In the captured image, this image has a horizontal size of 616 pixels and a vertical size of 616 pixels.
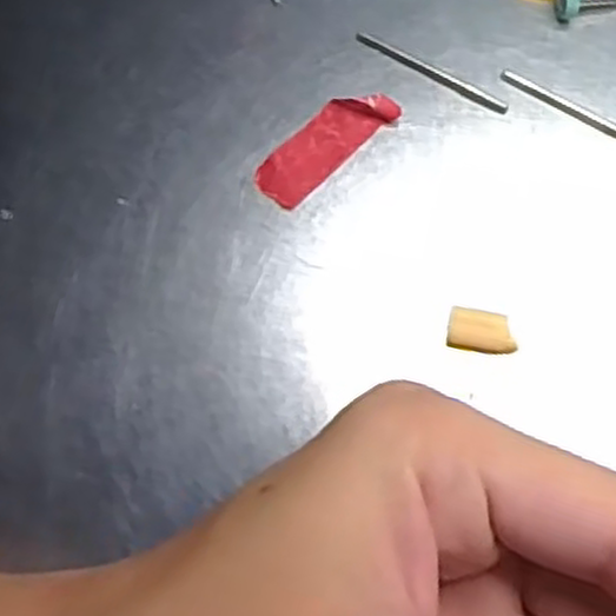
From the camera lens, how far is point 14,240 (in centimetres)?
21.3

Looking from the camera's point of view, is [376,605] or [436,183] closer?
[376,605]

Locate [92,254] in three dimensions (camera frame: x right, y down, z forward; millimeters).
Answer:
(-51, -14, 211)

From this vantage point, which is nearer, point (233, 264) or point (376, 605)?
point (376, 605)

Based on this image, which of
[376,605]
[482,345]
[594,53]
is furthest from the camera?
[594,53]

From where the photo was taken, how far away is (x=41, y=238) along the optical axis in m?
0.21

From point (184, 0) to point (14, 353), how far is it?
0.342ft

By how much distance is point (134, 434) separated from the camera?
200 mm

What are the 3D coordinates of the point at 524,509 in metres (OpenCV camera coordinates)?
(0.033, 0.029, 0.140)

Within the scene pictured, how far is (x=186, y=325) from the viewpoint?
8.08 inches

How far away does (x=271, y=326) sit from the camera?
204 mm

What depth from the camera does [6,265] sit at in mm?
212

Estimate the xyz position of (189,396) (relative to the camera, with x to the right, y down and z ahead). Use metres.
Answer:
(-0.026, 0.018, 0.201)

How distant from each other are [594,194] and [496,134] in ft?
0.09

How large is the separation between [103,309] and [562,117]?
121mm

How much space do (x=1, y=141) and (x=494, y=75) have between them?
12.7 cm

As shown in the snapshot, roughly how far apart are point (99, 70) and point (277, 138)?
55 millimetres

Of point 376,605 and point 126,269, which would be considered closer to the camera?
point 376,605

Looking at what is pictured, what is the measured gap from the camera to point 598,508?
0.450 ft

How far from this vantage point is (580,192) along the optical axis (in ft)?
0.68

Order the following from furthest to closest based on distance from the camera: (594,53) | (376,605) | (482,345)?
(594,53) > (482,345) > (376,605)

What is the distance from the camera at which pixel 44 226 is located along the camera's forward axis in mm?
213

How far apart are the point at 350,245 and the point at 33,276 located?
2.95 inches
